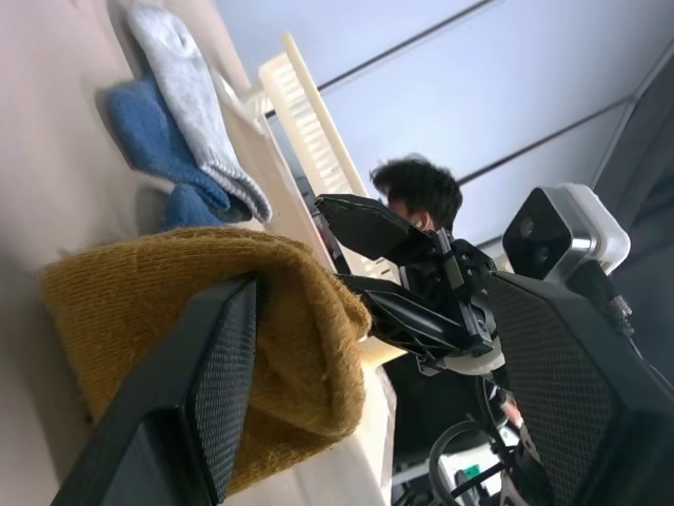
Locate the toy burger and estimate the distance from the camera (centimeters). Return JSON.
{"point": null, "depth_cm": null}
